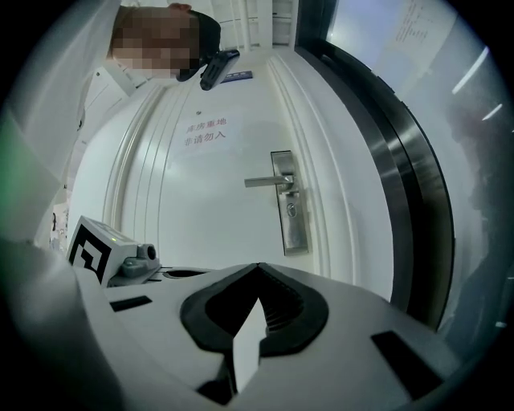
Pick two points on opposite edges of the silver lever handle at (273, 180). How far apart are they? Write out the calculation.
True size ~ 12.2 cm
Endpoints: (244, 182), (291, 180)
Apparent size = sqrt((291 - 244)**2 + (182 - 180)**2) = 47 px
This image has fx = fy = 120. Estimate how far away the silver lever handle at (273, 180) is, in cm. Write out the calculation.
Depth = focal length * true size / apparent size = 120 * 12.2 / 47 = 31.1 cm
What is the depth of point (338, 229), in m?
0.285
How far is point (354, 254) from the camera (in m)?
0.258
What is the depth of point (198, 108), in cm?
47.2
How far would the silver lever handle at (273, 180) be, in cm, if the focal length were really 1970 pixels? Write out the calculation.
Depth = focal length * true size / apparent size = 1970 * 12.2 / 47 = 511.4 cm
